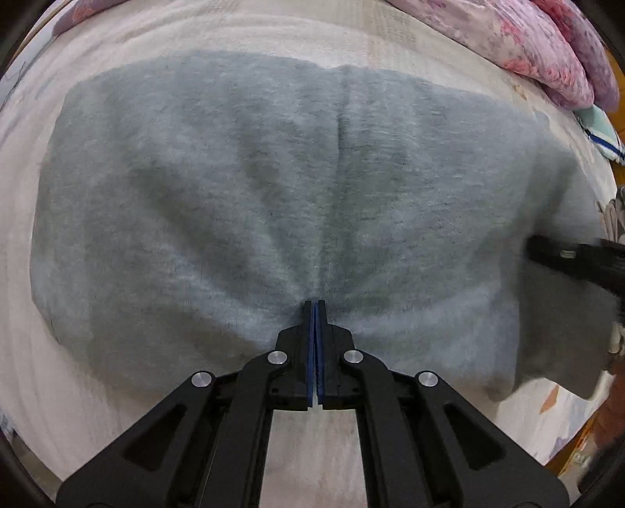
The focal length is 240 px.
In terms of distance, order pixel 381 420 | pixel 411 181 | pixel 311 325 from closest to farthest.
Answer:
pixel 381 420 < pixel 311 325 < pixel 411 181

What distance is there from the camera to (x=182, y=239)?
124mm

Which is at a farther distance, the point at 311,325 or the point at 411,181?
the point at 411,181

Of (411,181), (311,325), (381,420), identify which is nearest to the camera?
(381,420)

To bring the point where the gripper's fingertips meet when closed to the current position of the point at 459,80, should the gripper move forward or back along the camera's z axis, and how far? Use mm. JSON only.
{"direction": "forward", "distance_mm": 76}

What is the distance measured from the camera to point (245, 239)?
0.129m

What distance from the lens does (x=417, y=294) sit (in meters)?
0.144

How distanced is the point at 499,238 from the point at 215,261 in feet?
0.682

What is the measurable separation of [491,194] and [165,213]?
0.237 meters

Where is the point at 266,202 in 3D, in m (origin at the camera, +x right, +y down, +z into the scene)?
(-0.027, -0.030, 0.132)

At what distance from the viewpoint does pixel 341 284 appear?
13.8 cm

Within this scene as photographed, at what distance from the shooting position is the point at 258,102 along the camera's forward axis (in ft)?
0.463

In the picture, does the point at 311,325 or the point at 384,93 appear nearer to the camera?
the point at 311,325

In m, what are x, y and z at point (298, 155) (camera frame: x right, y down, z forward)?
(-0.010, -0.060, 0.136)

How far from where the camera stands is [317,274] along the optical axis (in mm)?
135

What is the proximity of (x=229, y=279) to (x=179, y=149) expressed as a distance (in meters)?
0.093

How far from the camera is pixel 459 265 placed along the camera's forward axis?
0.486 feet

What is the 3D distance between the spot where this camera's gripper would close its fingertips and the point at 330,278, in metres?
0.024

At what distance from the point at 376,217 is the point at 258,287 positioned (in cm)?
8.0

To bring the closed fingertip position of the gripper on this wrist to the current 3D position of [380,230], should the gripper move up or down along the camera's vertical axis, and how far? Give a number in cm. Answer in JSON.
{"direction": "up", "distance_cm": 4.9}

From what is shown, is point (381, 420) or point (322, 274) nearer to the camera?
point (381, 420)

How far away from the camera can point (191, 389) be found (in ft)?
0.198

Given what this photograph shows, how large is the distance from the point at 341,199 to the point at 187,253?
9.6cm

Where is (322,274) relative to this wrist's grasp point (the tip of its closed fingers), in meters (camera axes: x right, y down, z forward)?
(0.005, -0.023, 0.005)

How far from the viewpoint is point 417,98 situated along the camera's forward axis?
0.156 m

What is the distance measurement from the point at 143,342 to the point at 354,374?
0.133m

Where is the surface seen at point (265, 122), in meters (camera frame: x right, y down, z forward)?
(-0.032, -0.087, 0.138)
